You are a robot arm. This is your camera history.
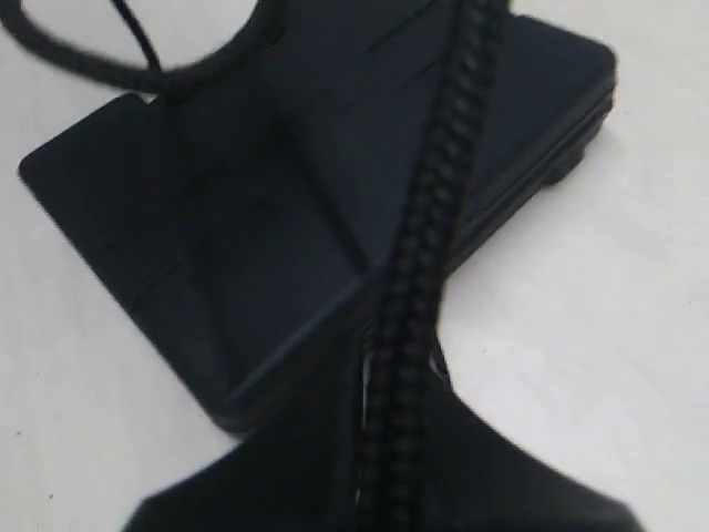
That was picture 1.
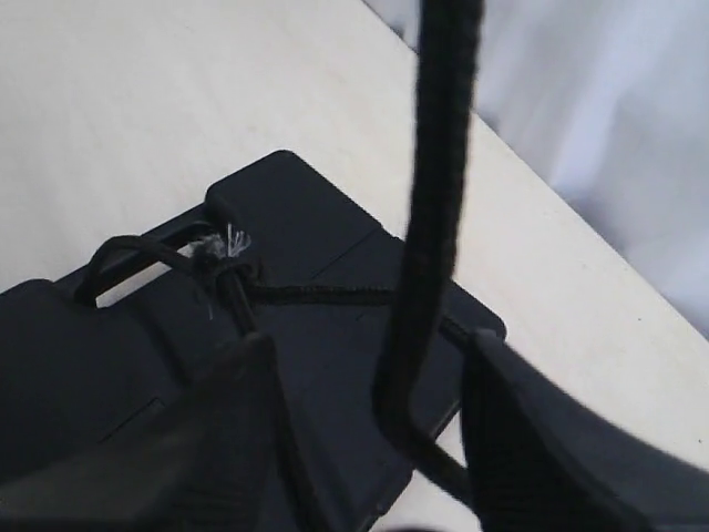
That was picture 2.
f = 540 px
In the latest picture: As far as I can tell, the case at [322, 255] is 35.7 cm from the camera.
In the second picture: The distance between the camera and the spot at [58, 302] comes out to 29.4 cm.
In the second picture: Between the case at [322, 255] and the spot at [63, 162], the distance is 23.4 cm.
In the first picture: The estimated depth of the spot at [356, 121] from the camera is 28.2 cm.
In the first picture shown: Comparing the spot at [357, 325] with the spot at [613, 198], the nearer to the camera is the spot at [357, 325].
